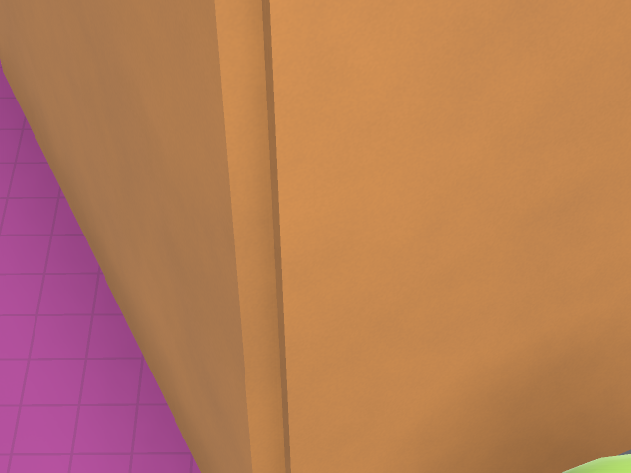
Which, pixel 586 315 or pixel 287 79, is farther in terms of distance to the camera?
pixel 586 315

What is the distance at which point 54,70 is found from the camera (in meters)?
0.412

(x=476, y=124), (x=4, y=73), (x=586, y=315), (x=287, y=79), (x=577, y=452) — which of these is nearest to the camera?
(x=287, y=79)

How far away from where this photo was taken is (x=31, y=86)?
1.552 feet

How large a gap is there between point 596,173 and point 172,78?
3.91 inches

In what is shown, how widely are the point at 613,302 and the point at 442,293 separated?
60mm

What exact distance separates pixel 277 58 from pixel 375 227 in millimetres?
56

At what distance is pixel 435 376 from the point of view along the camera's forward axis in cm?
33.1

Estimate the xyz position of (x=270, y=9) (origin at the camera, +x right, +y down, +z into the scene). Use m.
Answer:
(-0.008, -0.039, 0.228)

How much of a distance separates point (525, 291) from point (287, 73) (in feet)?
0.356

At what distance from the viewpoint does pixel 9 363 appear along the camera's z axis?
438 millimetres

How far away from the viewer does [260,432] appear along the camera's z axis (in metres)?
0.320

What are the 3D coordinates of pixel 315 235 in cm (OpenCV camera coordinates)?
(0.0, 0.0, 27.4)

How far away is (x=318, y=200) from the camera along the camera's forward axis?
26.7 cm

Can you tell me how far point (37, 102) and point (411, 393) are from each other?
0.204 metres

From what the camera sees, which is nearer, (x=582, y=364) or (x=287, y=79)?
(x=287, y=79)

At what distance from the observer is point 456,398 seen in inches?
13.50

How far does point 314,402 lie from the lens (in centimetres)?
31.5

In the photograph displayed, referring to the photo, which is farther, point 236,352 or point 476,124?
point 236,352

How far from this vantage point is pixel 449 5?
0.247 m

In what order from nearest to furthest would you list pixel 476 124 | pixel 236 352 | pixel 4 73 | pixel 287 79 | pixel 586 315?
pixel 287 79, pixel 476 124, pixel 236 352, pixel 586 315, pixel 4 73

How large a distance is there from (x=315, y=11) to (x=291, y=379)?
10.2 cm

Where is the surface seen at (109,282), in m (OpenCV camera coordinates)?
(-0.069, 0.015, 0.452)
